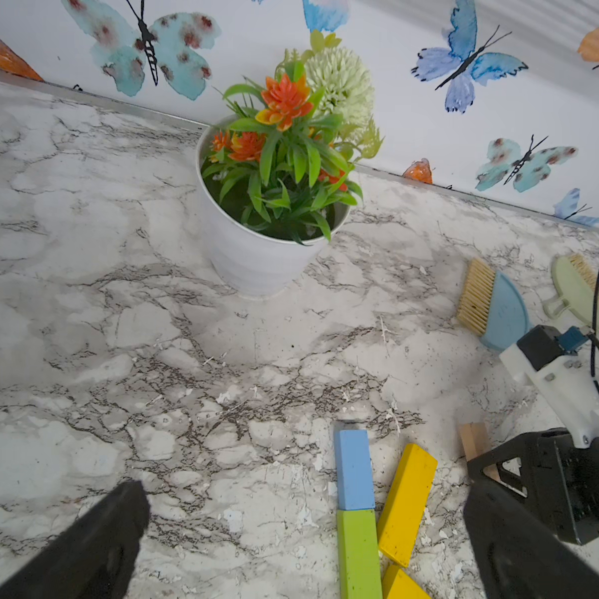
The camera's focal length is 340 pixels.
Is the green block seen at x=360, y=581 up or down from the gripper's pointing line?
down
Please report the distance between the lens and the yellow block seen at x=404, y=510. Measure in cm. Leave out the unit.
29.4
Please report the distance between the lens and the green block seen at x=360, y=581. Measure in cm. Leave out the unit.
26.2
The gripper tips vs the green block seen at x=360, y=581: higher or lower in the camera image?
higher
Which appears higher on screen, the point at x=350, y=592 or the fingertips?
the fingertips
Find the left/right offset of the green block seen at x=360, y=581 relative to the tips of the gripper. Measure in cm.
4.4 right
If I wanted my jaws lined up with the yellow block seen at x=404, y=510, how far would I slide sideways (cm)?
8.8 right
